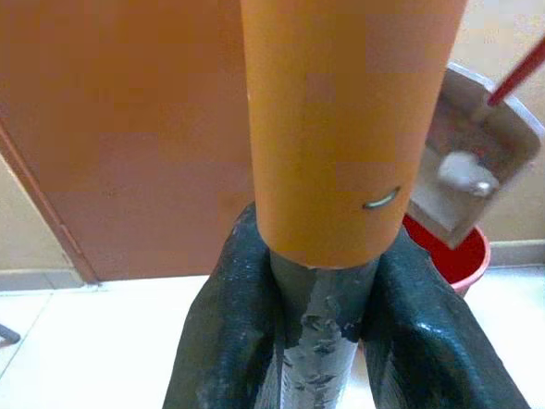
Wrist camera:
which nearer the spot at x=423, y=140 or the spot at x=94, y=257 - The spot at x=423, y=140
distance from camera to the spot at x=529, y=299 - 899 millimeters
farther target (the spot at x=68, y=250, the spot at x=461, y=316) - The spot at x=68, y=250
